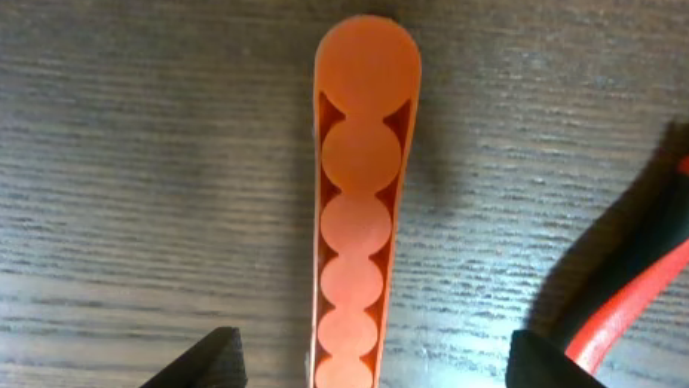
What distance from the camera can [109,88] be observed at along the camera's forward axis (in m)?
0.111

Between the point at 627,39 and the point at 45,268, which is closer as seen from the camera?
the point at 627,39

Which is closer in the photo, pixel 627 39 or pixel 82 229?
pixel 627 39

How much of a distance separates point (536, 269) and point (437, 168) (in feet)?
0.125

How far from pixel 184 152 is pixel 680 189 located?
4.52 inches

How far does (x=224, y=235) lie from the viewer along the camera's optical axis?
4.82 inches

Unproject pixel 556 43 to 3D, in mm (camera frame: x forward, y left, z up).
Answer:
(103, -47, 33)

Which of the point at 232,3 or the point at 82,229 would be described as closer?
the point at 232,3

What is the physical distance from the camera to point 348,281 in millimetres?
101

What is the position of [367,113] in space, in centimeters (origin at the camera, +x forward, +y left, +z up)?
(8.6, -0.4, 1.4)

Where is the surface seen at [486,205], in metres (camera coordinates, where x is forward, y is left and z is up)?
(0.117, -0.035, -0.003)

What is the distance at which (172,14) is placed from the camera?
0.105 m

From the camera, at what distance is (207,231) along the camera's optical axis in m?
0.122

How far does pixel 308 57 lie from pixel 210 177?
0.037 metres

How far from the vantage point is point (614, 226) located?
0.117m

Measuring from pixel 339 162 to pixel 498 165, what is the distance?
44mm

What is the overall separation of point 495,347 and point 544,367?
5.8cm

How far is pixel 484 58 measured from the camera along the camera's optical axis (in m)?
0.105

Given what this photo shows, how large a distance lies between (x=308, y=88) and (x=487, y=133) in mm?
43

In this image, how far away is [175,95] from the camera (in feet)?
0.364

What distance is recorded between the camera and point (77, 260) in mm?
127
